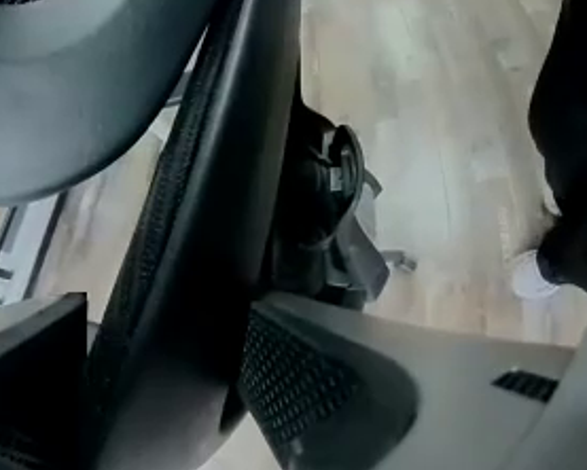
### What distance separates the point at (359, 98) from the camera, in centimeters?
roughly 115.7 centimeters

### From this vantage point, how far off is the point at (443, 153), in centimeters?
roughly 102.6 centimeters

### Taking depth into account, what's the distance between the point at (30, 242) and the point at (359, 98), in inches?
roughly 72.7 inches

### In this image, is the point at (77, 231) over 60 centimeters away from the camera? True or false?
true

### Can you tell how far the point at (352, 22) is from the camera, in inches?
roughly 49.2 inches

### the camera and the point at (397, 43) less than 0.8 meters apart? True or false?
false

